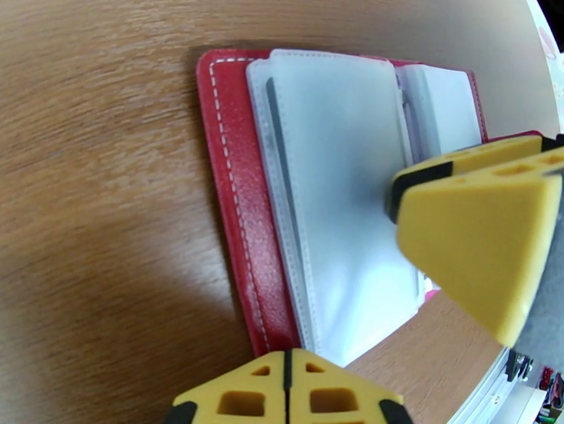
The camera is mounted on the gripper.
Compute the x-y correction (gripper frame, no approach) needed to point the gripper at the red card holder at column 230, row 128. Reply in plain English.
Correction is 0.018 metres left and 0.063 metres up.

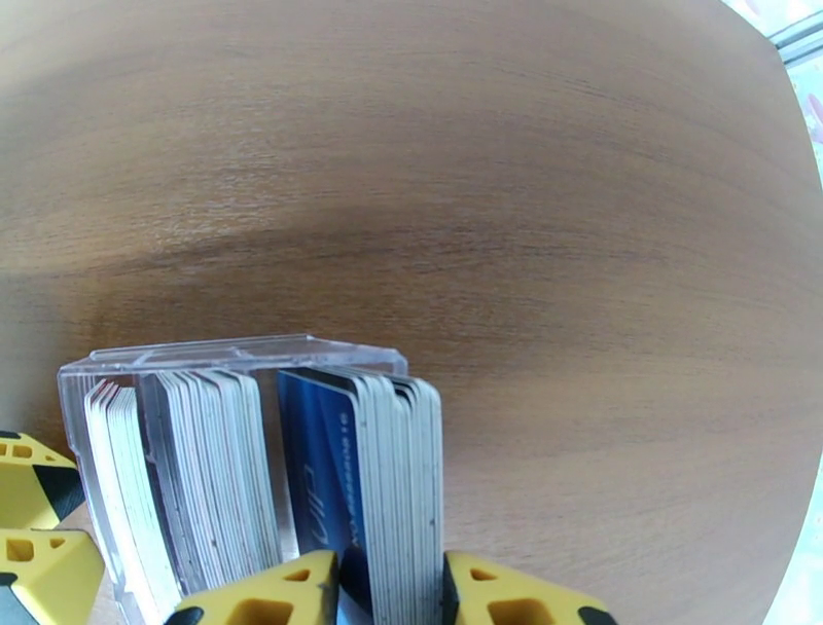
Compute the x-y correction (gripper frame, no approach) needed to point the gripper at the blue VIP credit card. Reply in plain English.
Correction is 0.020 metres left and 0.033 metres up.

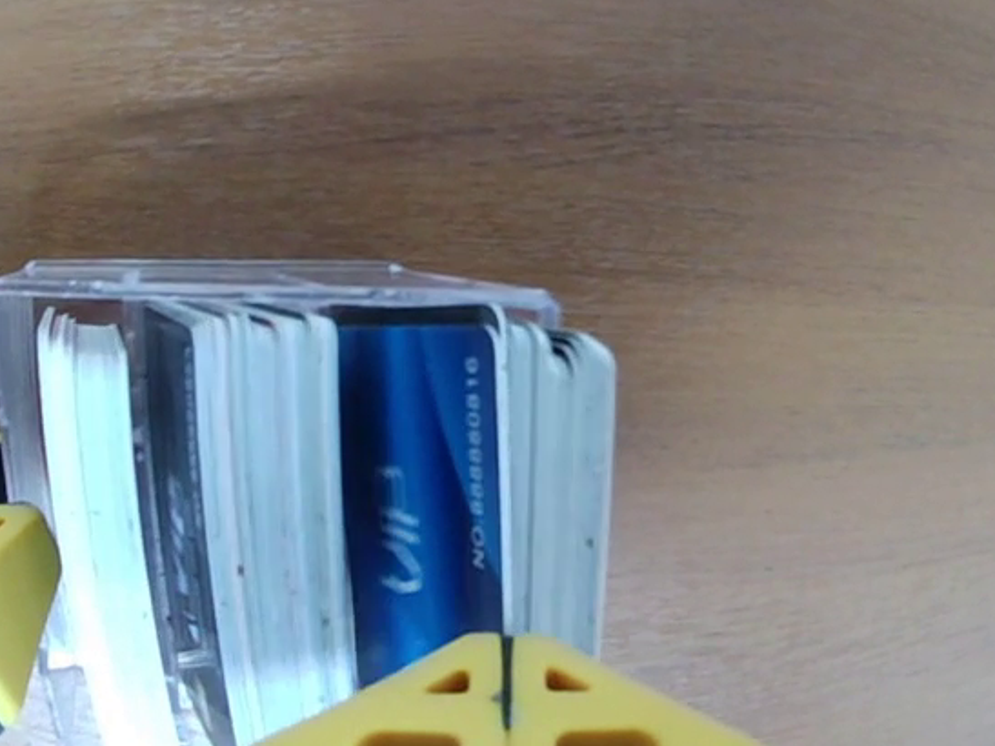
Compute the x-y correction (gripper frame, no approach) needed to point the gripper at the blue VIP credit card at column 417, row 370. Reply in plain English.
Correction is 0.017 metres left and 0.026 metres up.

